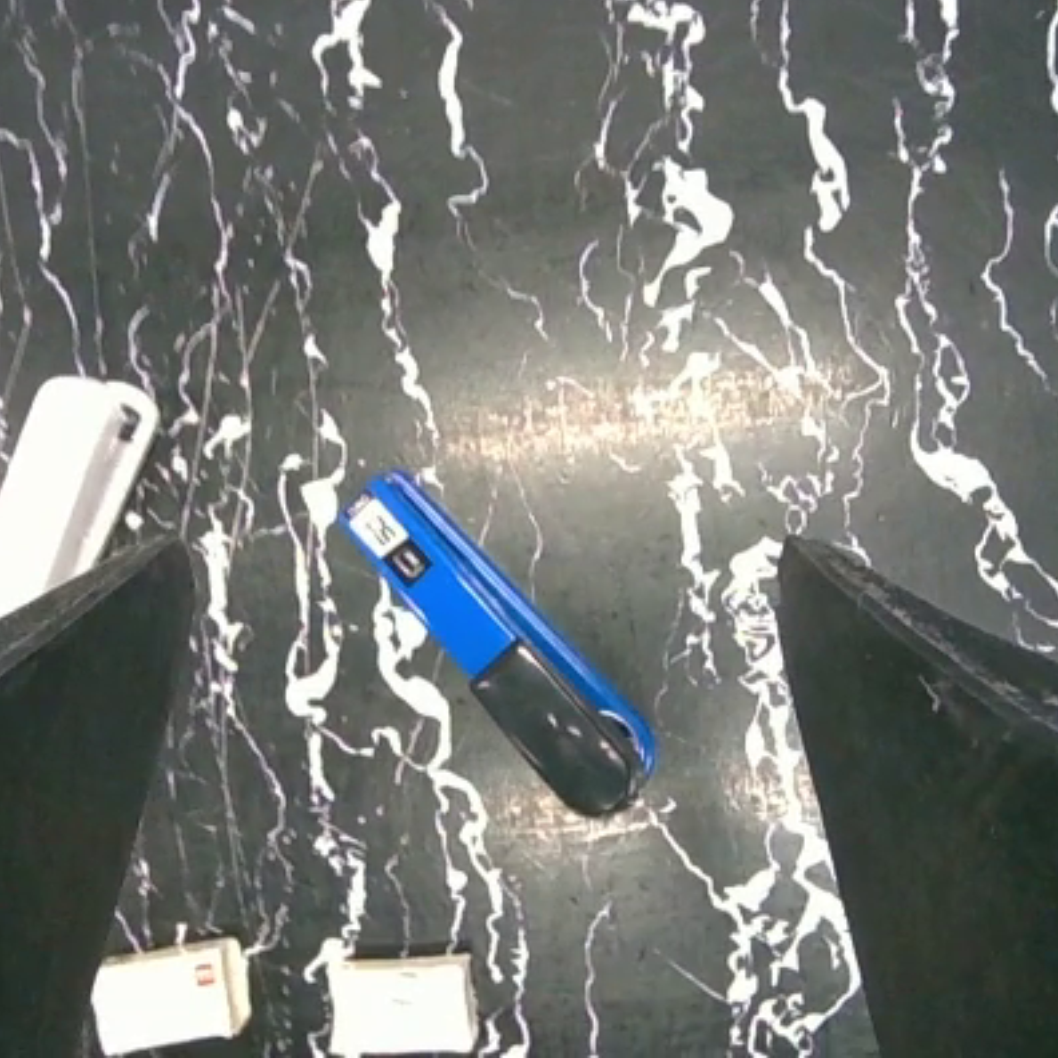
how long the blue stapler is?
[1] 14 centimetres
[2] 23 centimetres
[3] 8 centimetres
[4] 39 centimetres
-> 1
